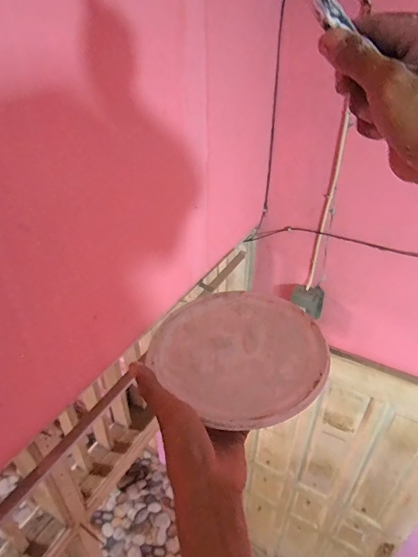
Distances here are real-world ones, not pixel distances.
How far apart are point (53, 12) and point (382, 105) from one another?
1.248 feet

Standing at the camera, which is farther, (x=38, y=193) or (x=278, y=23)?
(x=278, y=23)

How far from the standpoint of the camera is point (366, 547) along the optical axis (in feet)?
5.848

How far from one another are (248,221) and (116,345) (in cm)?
60.3

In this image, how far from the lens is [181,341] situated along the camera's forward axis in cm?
38.6

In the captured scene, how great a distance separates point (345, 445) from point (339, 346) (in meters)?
0.496

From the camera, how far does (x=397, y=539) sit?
64.01 inches

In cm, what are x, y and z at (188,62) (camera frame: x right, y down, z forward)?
(-3.5, -37.3, 62.5)

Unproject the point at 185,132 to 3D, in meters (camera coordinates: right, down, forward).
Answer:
(-0.044, -0.274, 0.678)

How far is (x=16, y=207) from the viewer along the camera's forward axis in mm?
416

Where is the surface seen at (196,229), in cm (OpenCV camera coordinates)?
(-2.9, -11.0, 82.1)

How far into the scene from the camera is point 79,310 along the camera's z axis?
565 millimetres

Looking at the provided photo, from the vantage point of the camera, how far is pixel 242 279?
4.358ft

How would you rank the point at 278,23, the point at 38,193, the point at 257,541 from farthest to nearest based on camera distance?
the point at 257,541 → the point at 278,23 → the point at 38,193

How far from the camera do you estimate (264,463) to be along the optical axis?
1.830 metres

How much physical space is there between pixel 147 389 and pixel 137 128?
0.422m

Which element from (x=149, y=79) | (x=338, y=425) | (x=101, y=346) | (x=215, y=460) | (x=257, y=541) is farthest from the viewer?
(x=257, y=541)

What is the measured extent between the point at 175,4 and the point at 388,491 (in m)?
1.800

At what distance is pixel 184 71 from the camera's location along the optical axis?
0.623 metres

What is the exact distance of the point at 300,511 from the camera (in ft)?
6.289

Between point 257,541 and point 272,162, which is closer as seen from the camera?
point 272,162

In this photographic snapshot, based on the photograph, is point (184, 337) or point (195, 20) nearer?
point (184, 337)

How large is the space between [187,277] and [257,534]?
2.100 meters
